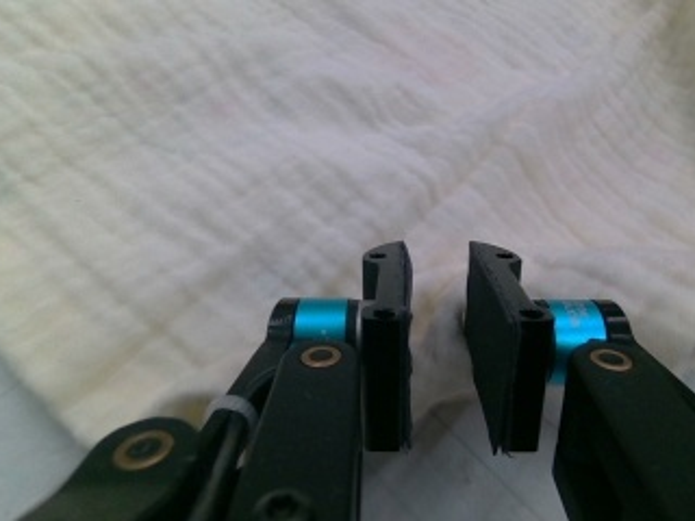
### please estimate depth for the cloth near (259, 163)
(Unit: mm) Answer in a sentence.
The cloth near (259, 163) is at a depth of 143 mm.

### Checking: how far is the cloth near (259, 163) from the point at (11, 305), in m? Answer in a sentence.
The point at (11, 305) lies at a distance from the cloth near (259, 163) of about 0.071 m.

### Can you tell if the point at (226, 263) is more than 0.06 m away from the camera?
Yes

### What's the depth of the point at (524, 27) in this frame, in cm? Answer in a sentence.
Looking through the camera, the point at (524, 27) is about 18.8 cm away.

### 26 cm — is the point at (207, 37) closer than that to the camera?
Yes

